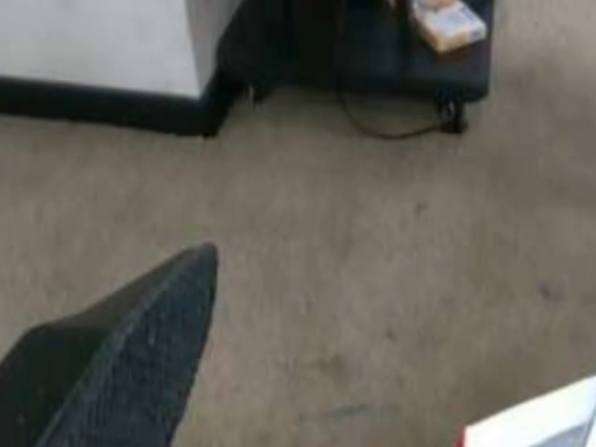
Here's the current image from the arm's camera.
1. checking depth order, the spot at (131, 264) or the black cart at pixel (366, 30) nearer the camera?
the spot at (131, 264)
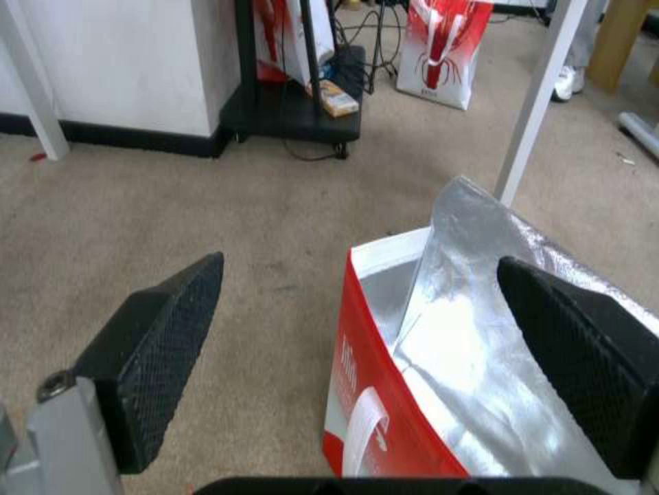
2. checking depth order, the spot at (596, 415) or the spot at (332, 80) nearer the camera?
the spot at (596, 415)
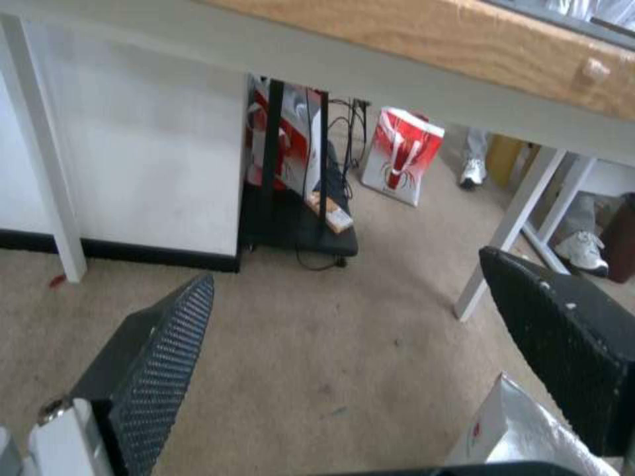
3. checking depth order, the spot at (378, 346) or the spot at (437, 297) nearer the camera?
the spot at (378, 346)
